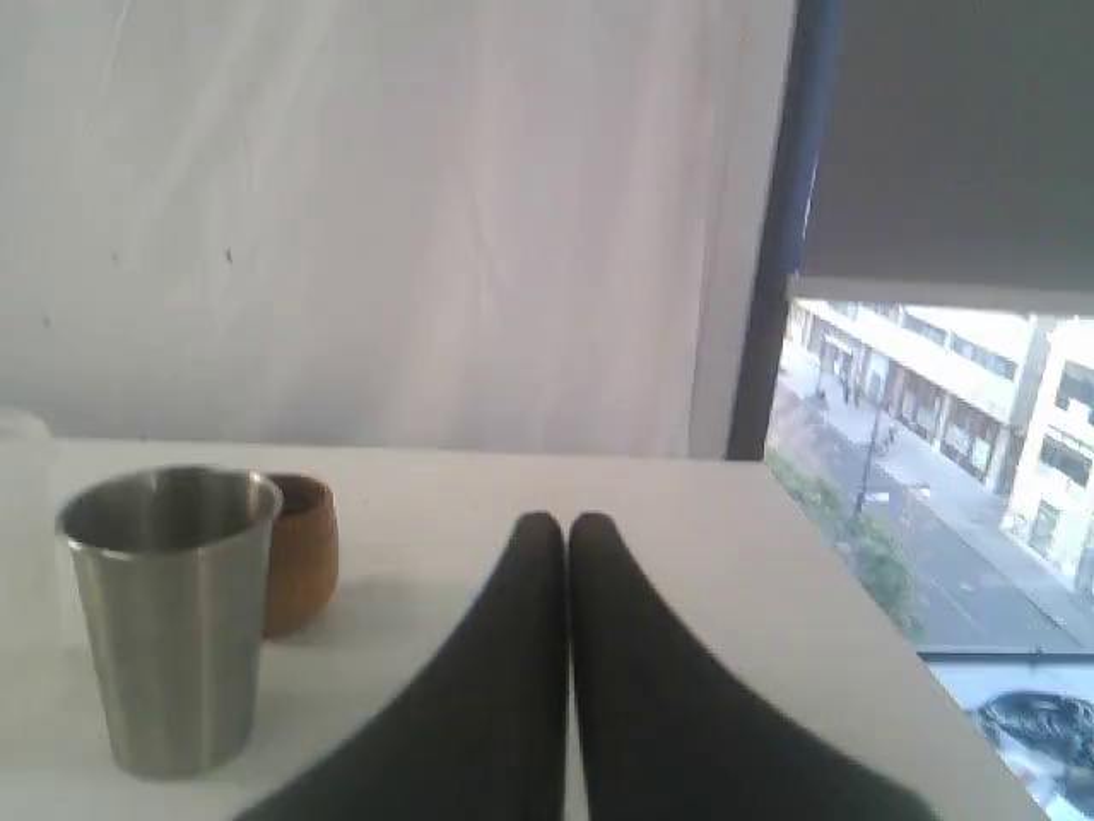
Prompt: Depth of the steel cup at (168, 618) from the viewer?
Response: approx. 36.7 centimetres

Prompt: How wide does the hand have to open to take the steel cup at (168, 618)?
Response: approx. 8.5 centimetres

